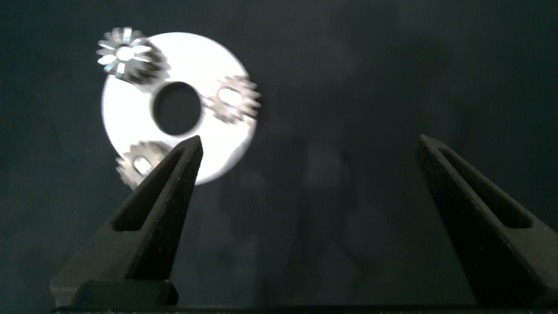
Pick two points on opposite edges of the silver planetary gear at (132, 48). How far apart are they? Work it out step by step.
True span ~ 4.0 cm
Opposite edges: (119, 77), (140, 32)
Apparent span = sqrt((140 - 119)**2 + (77 - 32)**2) = 50 px
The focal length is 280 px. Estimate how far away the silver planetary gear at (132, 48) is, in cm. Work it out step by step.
Distance from the camera = focal length * true span / apparent span = 280 * 4.0 / 50 = 22.4 cm
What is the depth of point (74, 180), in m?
0.265
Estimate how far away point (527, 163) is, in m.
0.263
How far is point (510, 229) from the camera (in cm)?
7.6
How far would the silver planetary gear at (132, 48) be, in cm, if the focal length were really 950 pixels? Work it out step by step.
Distance from the camera = focal length * true span / apparent span = 950 * 4.0 / 50 = 76.0 cm
